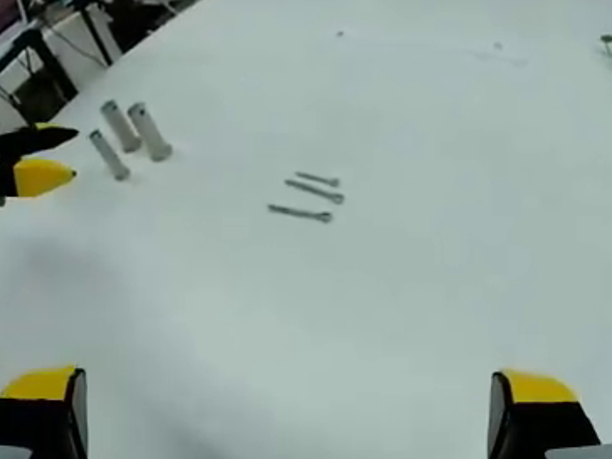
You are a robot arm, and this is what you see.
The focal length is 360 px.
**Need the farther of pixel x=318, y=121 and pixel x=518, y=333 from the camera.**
pixel x=318, y=121

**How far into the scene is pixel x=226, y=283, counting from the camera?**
24.5 centimeters

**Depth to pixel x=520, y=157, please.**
26.2 centimeters

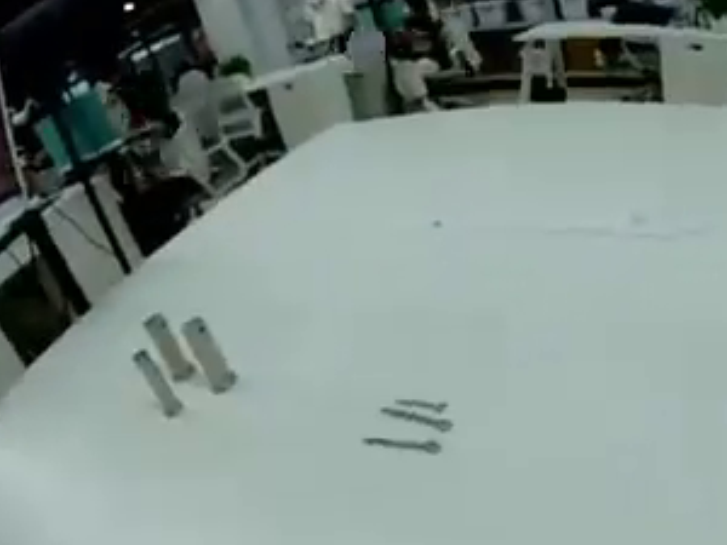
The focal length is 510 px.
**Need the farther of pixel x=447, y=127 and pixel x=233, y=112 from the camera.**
pixel x=233, y=112

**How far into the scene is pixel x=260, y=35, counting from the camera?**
552.2 centimeters

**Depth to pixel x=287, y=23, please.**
543.2 centimeters

